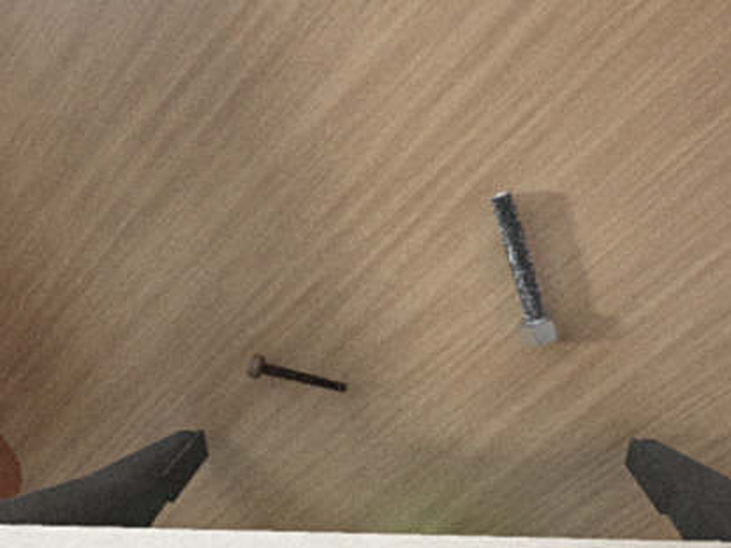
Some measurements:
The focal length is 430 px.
The arm's lateral step to align the jaws with the bolt near (291, 374) is 2.9 cm to the left.
Straight-line range from the fingertips to the bolt near (536, 316): 4.3 cm.
The gripper's vertical error to the bolt near (291, 374), expressed in its own frame, is 2.0 cm up.
From the end effector fingertips to the spot at pixel (645, 212) it is 7.4 cm.
